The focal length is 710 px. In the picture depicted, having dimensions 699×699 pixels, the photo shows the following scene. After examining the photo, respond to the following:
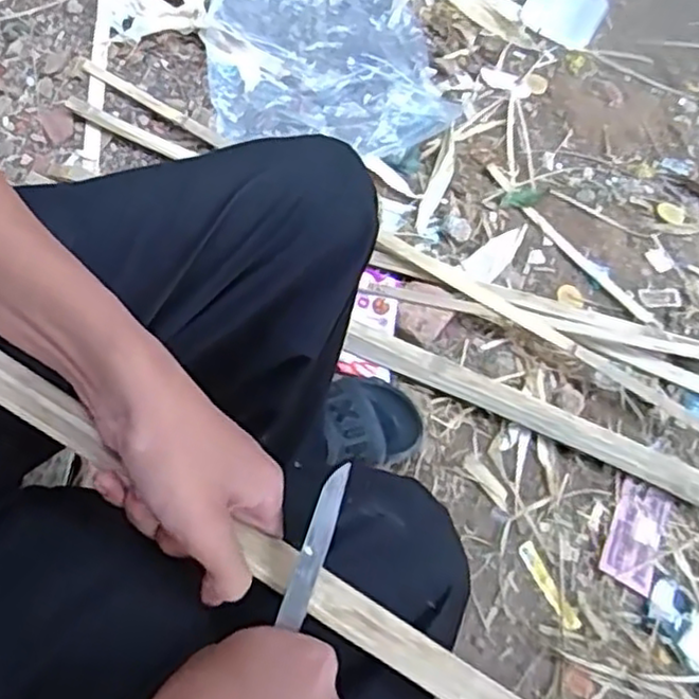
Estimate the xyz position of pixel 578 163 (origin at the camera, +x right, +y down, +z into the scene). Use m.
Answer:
(0.343, -0.291, 1.108)

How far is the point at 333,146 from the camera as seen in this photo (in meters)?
0.491

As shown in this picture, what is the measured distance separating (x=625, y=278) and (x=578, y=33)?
446 millimetres

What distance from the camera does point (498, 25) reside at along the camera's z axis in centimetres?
117.0

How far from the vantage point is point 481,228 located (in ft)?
3.416

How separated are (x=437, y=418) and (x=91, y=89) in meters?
0.690

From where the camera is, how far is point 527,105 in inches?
44.44

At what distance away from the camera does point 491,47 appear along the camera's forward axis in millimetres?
1156

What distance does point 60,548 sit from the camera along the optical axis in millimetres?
382

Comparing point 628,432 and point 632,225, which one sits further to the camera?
point 632,225

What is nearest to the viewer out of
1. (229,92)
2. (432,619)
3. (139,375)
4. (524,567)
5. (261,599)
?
(139,375)

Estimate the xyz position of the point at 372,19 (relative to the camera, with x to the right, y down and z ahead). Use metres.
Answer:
(0.040, -0.549, 1.113)

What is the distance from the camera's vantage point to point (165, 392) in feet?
1.078

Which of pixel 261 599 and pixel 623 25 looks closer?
pixel 261 599

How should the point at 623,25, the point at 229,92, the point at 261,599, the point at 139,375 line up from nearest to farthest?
the point at 139,375, the point at 261,599, the point at 229,92, the point at 623,25

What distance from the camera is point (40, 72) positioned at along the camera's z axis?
98.8 cm

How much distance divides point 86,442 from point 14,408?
39 millimetres

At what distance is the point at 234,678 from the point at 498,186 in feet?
2.845

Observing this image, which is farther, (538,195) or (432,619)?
(538,195)

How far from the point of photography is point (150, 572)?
0.384 m

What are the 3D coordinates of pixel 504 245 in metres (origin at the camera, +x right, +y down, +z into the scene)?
(0.214, -0.156, 1.036)

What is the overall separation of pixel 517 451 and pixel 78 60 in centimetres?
83.8

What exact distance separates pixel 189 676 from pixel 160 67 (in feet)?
3.089
